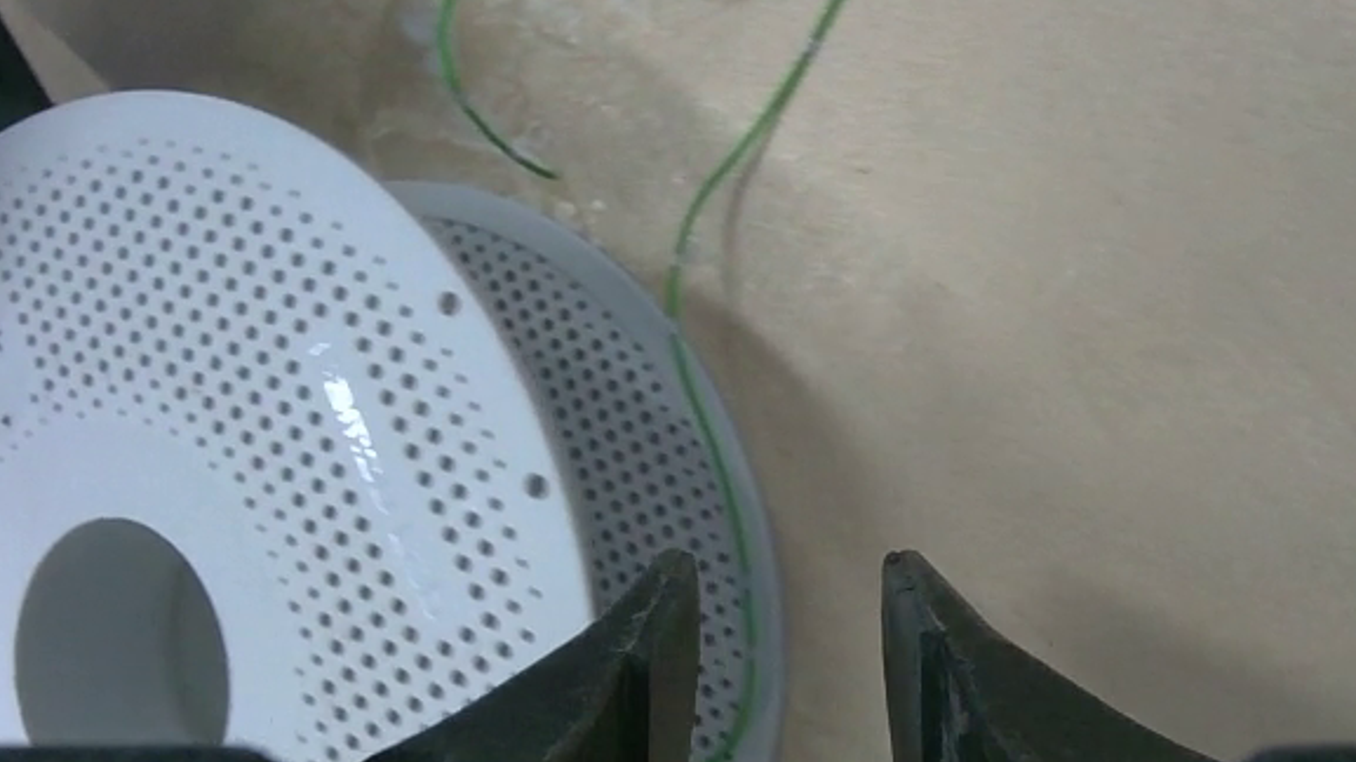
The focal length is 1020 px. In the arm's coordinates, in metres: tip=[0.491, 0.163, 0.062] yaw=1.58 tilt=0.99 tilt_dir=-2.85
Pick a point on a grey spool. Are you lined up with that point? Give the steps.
Grey spool: at (591, 332)
Where the gripper would land, going straight down: (885, 554)
Error right in the image: about -0.064 m
Error up in the image: about 0.045 m
Image right, in the arm's axes = (cos(yaw), sin(yaw)) = (cos(1.58), sin(1.58)) = (-0.009, 1.000)
Image up, in the arm's axes = (-sin(yaw), cos(yaw)) = (-1.000, -0.009)
Move = error right * image right + error up * image up = -0.064 * (-0.009, 1.000) + 0.045 * (-1.000, -0.009) = (-0.044, -0.064) m
Target = tip + move = (0.491, 0.163) + (-0.044, -0.064) = (0.447, 0.099) m
Distance to move = sqrt((-0.044)^2 + (-0.064)^2) = 0.078 m
Lined up (within 0.02 m)? 0.078 >= 0.02, so no
